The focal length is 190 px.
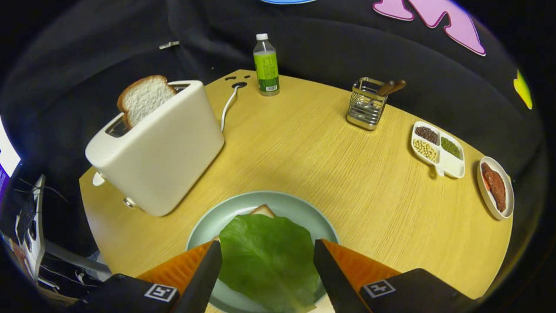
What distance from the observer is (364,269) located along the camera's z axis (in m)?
0.086

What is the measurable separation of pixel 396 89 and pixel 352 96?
125 mm

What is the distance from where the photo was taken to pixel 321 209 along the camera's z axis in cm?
28.3

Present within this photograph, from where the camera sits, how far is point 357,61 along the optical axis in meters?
0.482

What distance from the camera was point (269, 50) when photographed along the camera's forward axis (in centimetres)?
43.2

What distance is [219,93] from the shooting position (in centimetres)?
62.0

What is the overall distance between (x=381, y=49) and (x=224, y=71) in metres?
0.724

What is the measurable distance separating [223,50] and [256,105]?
0.504 m

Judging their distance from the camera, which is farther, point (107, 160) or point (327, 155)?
point (327, 155)

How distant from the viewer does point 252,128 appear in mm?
444

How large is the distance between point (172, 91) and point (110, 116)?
2.329ft

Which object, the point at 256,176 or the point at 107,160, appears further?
the point at 256,176

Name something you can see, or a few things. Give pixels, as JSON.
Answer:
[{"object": "bread", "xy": [263, 210]}]

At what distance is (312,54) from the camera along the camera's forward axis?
1.809 feet

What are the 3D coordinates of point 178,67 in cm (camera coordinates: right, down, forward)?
(-52.0, -55.5, 82.4)

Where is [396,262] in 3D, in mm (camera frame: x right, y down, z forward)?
(176, 169, 197)

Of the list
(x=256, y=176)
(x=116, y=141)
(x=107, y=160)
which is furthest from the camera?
(x=256, y=176)

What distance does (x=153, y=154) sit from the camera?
0.739ft
